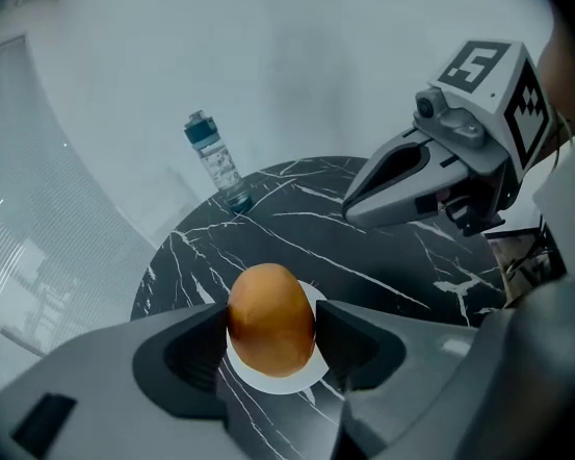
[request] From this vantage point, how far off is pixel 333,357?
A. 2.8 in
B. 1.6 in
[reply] A. 2.8 in
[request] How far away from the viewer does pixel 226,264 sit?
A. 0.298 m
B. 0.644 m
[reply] A. 0.298 m
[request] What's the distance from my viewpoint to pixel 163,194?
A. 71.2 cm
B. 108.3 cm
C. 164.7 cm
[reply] A. 71.2 cm
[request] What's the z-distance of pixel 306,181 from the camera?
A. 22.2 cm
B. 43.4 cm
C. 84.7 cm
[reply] B. 43.4 cm
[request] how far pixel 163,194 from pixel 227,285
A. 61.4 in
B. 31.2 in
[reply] B. 31.2 in
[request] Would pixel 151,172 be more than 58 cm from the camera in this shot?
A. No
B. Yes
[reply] B. Yes
